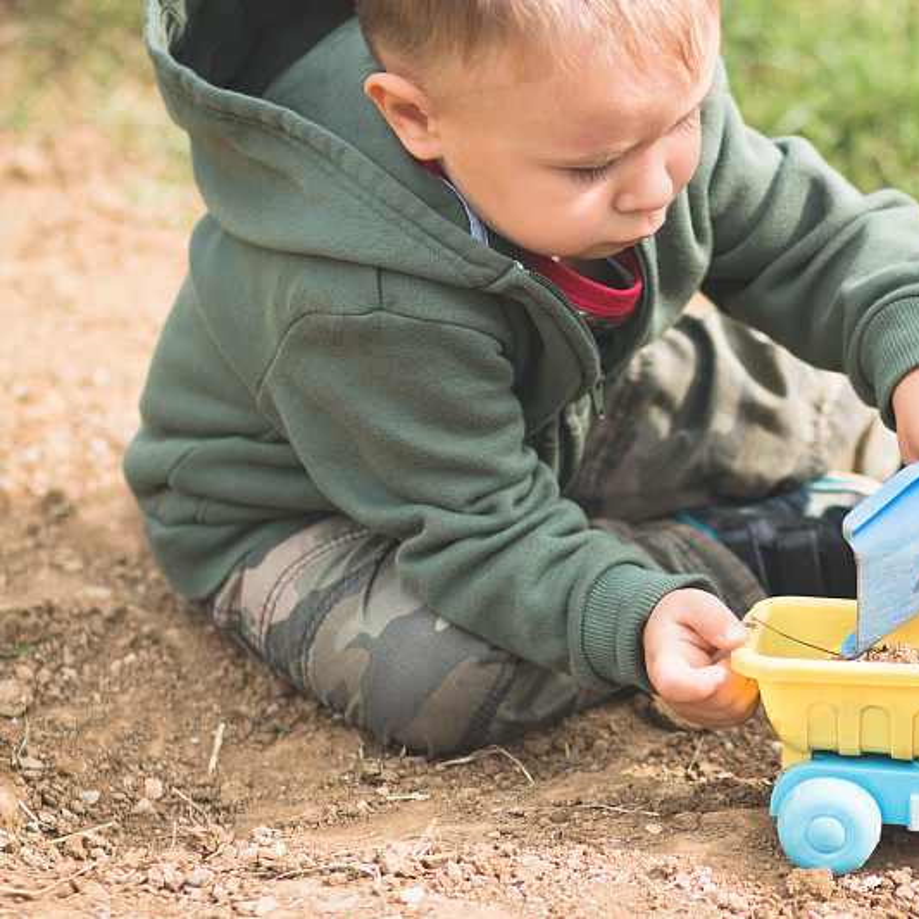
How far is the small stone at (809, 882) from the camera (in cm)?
173.0
